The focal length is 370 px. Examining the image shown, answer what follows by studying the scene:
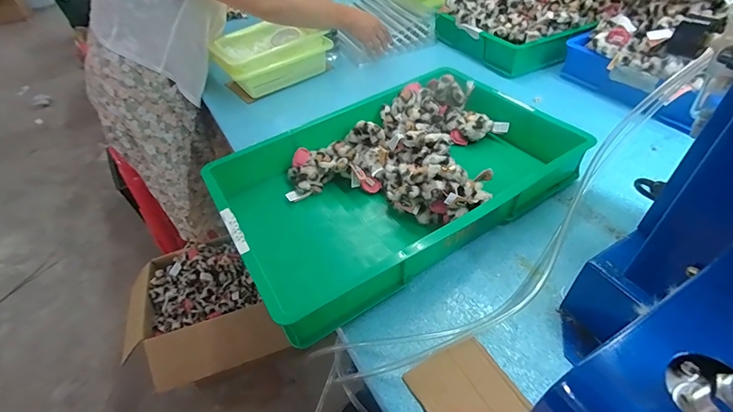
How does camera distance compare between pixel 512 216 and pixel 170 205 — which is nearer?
pixel 512 216

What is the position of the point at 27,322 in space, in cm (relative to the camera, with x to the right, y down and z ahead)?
(-142.1, 48.9, 153.4)

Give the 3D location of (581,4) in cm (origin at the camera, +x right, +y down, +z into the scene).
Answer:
(51.8, -48.5, 88.1)

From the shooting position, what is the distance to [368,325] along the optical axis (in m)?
0.485

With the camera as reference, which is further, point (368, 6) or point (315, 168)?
point (368, 6)

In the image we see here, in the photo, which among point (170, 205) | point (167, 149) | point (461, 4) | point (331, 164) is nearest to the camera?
point (331, 164)

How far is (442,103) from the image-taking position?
76.6cm

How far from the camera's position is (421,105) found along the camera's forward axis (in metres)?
0.737

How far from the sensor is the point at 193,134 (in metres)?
1.117

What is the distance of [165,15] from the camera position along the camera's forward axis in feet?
2.939

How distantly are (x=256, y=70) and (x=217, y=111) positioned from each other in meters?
0.200

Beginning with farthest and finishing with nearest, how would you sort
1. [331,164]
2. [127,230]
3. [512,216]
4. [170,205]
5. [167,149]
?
[127,230], [170,205], [167,149], [331,164], [512,216]

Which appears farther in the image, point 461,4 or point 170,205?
point 170,205

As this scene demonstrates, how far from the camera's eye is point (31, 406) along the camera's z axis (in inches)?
48.50

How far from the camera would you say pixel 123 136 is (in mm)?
1059

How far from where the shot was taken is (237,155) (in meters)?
0.657

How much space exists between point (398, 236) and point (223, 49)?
74.8cm

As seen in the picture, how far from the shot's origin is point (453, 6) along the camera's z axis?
1043mm

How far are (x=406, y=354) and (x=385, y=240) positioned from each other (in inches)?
7.58

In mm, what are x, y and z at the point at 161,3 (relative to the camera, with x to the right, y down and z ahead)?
(-489, -484, 875)

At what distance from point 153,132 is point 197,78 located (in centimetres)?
20.3

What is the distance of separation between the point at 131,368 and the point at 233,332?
1.607 feet

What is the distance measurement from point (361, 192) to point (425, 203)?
0.129 meters
